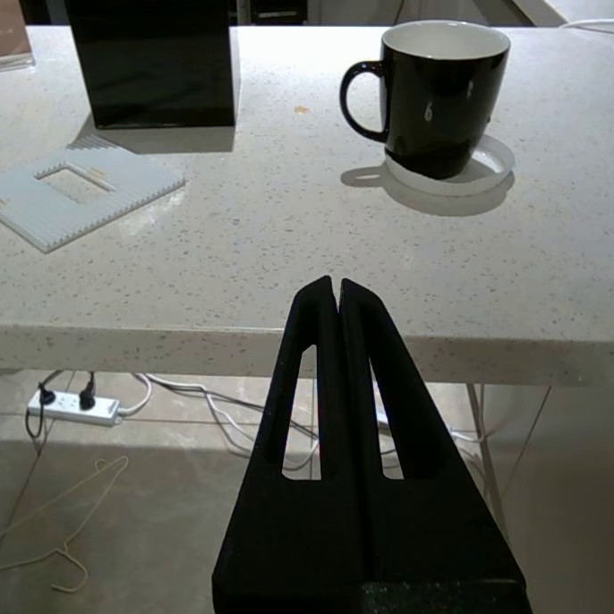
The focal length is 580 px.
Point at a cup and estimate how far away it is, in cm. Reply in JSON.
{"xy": [442, 63], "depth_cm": 39.8}
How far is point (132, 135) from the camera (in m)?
0.54
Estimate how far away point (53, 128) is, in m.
0.55
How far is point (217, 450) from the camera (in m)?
1.32
